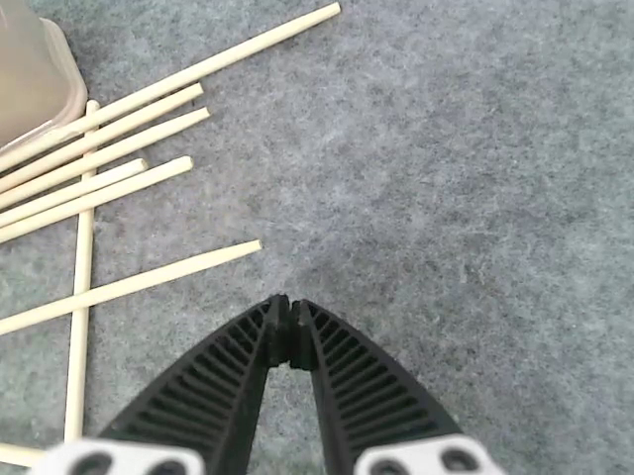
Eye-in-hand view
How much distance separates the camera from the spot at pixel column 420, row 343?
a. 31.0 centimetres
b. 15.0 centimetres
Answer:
b. 15.0 centimetres
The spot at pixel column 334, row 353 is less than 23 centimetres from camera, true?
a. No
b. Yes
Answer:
b. Yes
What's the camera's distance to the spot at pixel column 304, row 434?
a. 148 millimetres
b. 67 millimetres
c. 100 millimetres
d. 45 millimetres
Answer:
a. 148 millimetres
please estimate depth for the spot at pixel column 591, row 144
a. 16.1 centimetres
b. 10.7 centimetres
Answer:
a. 16.1 centimetres
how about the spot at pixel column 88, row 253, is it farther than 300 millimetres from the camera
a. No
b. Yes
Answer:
a. No
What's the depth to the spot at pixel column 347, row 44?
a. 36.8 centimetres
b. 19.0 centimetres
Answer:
b. 19.0 centimetres
